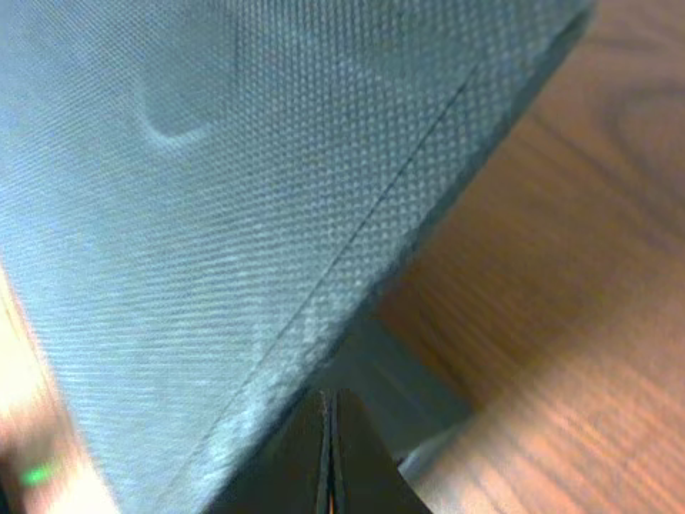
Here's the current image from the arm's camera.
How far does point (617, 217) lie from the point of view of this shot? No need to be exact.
~11 in
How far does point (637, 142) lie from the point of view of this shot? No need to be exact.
~11 in
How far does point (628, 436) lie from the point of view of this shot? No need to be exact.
~10 in
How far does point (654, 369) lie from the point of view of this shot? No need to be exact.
~10 in
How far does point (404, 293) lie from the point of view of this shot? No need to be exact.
~13 in
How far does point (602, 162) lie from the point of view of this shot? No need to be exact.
~11 in
